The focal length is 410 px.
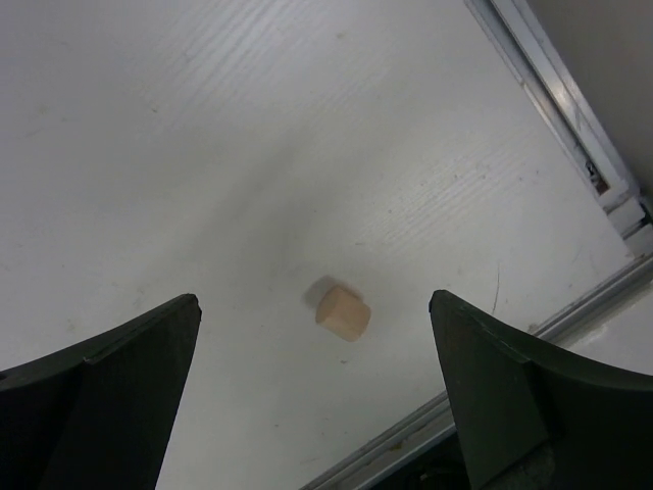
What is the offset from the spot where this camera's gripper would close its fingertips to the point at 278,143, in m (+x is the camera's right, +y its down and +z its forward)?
(-0.027, -0.086, 0.108)

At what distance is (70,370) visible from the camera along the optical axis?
0.079 m

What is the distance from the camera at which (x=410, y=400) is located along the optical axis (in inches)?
13.73

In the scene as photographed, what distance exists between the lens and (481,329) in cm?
10.3

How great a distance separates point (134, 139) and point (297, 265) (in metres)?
0.135

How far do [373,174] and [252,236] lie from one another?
0.307ft

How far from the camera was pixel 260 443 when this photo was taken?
35.9 cm

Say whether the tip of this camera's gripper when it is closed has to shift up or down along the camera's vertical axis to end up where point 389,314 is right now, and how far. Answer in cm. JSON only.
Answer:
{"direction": "down", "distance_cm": 3.3}

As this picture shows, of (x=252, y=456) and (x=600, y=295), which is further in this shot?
(x=252, y=456)

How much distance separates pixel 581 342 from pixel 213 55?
349mm

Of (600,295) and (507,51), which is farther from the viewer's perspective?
(600,295)

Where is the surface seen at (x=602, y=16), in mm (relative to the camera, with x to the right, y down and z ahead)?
(156, -131, 227)

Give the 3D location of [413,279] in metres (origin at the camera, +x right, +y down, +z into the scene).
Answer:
(0.064, 0.023, 0.302)

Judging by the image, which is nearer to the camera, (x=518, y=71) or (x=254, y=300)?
(x=518, y=71)

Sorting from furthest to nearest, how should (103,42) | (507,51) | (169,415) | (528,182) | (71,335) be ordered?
(71,335) > (528,182) > (507,51) > (103,42) > (169,415)

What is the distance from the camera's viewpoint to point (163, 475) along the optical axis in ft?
1.205

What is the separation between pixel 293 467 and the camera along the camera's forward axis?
0.374 metres

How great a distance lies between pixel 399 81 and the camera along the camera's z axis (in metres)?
0.247

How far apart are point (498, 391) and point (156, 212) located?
0.243 meters

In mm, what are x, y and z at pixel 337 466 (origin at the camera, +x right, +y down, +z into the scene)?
(8, 205, 377)

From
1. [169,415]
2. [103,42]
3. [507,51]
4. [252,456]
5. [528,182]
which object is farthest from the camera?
[252,456]

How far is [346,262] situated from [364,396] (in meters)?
0.128

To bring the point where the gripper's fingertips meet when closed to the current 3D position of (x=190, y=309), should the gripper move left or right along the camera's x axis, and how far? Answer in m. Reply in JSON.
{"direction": "left", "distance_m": 0.043}

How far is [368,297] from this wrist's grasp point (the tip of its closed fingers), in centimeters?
16.2

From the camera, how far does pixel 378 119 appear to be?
0.255m

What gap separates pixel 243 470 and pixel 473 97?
366mm

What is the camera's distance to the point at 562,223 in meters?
0.291
